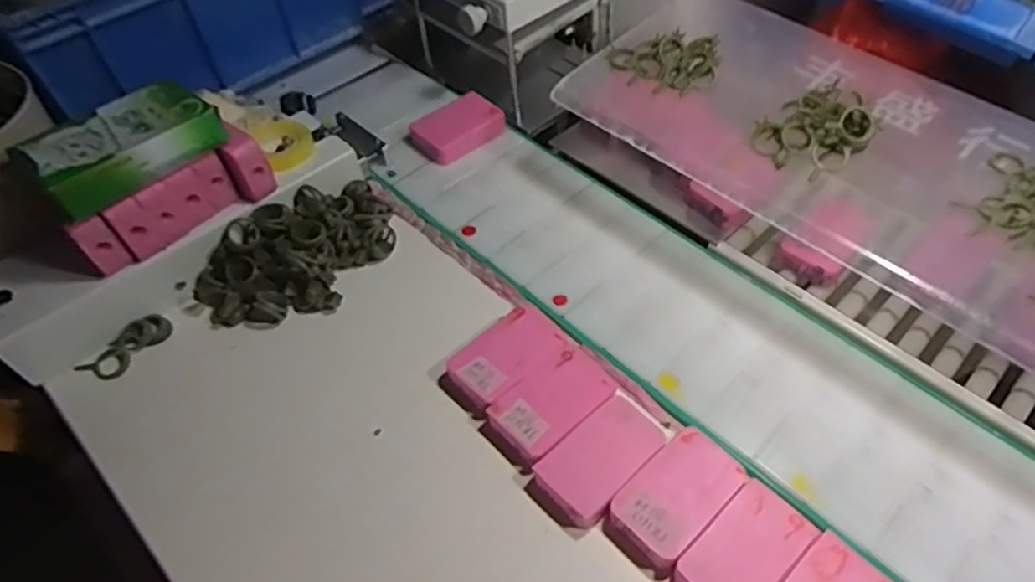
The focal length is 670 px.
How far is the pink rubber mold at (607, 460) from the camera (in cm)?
38.4
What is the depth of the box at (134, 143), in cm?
40.3
